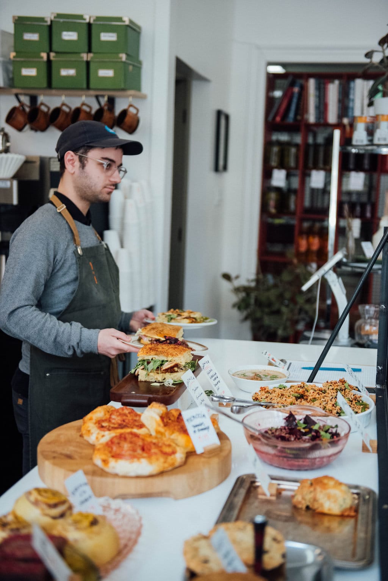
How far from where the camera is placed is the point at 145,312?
2.64m

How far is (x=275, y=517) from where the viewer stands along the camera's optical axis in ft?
3.74

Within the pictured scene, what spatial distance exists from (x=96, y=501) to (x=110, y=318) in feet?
4.48

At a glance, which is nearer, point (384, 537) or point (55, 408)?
point (384, 537)

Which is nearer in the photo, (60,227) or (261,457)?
(261,457)

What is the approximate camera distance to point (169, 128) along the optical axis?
390cm

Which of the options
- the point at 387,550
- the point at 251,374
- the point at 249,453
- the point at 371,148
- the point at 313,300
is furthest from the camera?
the point at 313,300

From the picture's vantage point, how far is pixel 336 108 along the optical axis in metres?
5.68

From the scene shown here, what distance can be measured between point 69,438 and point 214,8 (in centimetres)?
432

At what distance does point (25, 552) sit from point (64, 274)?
1.46 metres

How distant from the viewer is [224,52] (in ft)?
17.4

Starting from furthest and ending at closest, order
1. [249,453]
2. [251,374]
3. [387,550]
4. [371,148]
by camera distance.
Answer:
1. [371,148]
2. [251,374]
3. [249,453]
4. [387,550]

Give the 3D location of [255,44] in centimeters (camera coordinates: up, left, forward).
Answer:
(216, -54, 548)

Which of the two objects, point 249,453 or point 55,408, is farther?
point 55,408

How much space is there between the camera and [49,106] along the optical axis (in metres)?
3.86

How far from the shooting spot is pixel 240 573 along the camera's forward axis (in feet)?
2.81

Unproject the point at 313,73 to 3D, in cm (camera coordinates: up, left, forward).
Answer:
(204, -113, 585)

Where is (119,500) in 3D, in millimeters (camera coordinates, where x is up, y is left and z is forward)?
(-373, 133, 1106)

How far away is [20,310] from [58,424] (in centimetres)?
48

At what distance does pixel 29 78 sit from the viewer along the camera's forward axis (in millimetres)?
3670

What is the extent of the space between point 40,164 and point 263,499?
290 cm

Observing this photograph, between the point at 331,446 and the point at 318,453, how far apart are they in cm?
3

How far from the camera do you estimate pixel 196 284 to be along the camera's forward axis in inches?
207
